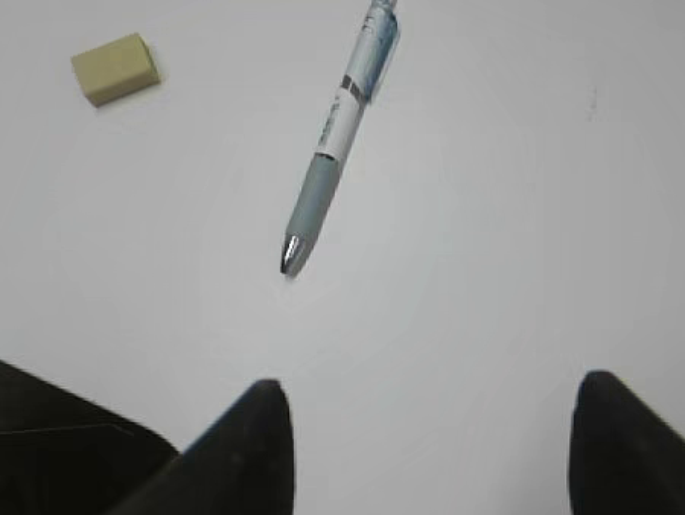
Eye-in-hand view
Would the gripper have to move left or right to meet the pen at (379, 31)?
Going by the photo, left.
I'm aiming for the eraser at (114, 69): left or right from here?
Left, no doubt.
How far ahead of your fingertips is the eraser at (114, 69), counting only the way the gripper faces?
About 245 mm along the axis.
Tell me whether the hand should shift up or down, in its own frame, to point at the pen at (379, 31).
The gripper should go up.
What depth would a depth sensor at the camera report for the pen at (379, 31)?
Roughly 340 mm from the viewpoint.
